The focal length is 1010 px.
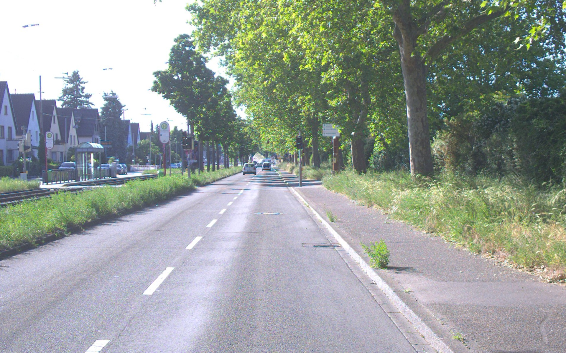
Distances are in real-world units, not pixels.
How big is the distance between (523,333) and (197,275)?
6.41 m

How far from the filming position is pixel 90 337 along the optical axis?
9.07 metres

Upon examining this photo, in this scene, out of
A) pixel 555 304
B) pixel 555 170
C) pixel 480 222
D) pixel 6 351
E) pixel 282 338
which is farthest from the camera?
pixel 555 170

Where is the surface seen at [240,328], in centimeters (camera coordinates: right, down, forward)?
(-38, 147, 961)

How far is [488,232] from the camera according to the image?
1532 centimetres

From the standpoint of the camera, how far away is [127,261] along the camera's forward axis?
1593 centimetres

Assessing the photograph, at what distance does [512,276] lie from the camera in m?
12.9

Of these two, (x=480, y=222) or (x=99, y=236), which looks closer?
(x=480, y=222)

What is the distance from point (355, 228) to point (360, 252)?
216 inches

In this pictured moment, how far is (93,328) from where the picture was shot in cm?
957

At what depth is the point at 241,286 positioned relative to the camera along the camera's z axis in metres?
12.9

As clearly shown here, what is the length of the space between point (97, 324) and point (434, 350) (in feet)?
11.0

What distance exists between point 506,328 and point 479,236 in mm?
7138

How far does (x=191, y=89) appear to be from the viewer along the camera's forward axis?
73.7m

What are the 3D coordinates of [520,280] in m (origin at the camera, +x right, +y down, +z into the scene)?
(2.90, 1.30, 12.25)

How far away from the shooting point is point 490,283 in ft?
39.6

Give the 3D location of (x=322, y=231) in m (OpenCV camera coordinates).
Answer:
(0.94, 1.33, 22.90)

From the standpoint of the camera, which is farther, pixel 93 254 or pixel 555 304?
pixel 93 254

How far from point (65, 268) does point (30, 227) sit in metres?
5.16

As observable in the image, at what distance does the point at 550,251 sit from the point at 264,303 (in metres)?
3.68

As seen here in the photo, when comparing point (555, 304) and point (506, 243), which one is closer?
point (555, 304)

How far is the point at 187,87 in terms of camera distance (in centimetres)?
7366

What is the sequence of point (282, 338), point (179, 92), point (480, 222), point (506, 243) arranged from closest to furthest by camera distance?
point (282, 338) → point (506, 243) → point (480, 222) → point (179, 92)
